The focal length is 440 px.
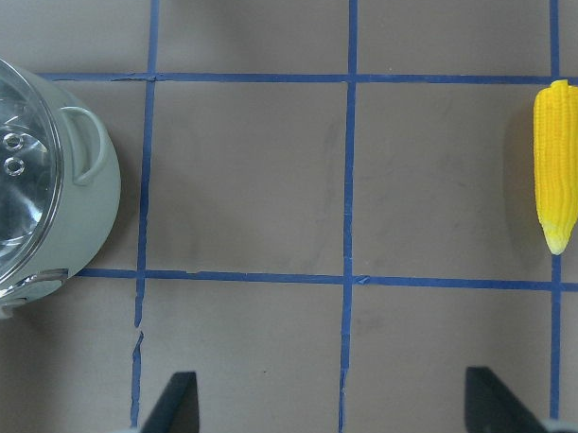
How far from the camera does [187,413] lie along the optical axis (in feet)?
0.439

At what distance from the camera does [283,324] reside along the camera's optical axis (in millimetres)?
510

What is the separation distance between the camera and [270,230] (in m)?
0.516

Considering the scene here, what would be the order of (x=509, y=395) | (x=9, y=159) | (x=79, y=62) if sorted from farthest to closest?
(x=79, y=62), (x=9, y=159), (x=509, y=395)

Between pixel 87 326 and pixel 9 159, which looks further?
pixel 87 326

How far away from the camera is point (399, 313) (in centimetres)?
50.2

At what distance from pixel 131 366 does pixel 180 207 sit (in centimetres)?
19.6

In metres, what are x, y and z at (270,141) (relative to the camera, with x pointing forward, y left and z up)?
(0.521, 0.022, 0.089)

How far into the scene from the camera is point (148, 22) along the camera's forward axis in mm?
536

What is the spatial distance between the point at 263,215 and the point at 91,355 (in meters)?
0.264

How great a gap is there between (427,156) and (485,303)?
0.182 meters

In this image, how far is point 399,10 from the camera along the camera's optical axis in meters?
0.518

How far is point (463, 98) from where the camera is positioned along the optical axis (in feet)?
1.671

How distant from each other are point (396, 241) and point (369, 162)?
98mm

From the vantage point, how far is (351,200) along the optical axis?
0.512m

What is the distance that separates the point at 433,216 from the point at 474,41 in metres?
0.212

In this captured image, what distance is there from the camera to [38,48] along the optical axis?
543 mm

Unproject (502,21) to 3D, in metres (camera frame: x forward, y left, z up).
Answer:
(0.510, -0.250, 0.228)

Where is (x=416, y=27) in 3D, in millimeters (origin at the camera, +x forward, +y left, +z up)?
(516, -150, 222)

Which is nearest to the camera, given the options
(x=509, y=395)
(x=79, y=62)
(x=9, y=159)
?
(x=509, y=395)

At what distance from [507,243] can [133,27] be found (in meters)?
0.511

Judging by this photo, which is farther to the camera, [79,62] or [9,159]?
[79,62]
